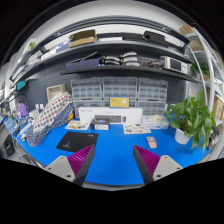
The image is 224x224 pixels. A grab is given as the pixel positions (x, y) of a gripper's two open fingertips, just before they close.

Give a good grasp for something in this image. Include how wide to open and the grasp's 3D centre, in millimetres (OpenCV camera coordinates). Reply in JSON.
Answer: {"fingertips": [[146, 143], [157, 142]], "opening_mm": 77, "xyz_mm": [251, 200, 490]}

